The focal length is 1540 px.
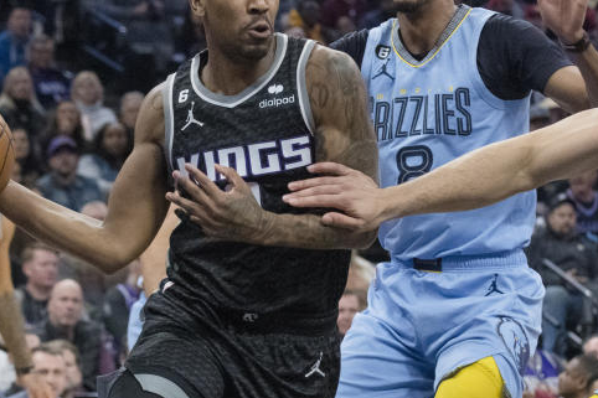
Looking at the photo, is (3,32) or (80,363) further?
(3,32)

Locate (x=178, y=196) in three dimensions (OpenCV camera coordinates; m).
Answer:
(-0.31, -0.01, 3.96)

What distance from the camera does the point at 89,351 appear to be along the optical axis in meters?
9.94

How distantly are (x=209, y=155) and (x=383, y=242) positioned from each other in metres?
1.12

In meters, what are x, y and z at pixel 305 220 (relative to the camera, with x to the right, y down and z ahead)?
(0.02, 0.06, 4.14)

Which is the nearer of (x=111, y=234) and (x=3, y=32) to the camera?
(x=111, y=234)

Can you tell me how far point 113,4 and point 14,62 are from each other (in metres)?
1.66

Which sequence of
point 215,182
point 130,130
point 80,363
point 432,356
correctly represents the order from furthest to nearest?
1. point 130,130
2. point 80,363
3. point 432,356
4. point 215,182

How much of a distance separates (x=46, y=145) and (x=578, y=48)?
311 inches

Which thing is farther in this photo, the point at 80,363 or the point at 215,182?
the point at 80,363

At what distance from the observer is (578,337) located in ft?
37.7

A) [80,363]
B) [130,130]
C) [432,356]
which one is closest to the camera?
[432,356]

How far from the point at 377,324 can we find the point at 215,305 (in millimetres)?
953

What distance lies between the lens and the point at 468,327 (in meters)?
4.97

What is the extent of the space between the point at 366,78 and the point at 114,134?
7402 millimetres

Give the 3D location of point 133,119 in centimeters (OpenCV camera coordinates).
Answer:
(-139, -66, 1300)

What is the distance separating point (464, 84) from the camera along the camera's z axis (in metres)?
5.17

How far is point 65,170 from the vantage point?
11956 mm

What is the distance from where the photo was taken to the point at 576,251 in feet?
39.6

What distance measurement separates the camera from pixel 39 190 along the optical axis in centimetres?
1160

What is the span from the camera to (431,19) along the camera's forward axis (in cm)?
531

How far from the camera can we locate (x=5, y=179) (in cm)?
428

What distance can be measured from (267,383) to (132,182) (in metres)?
0.71
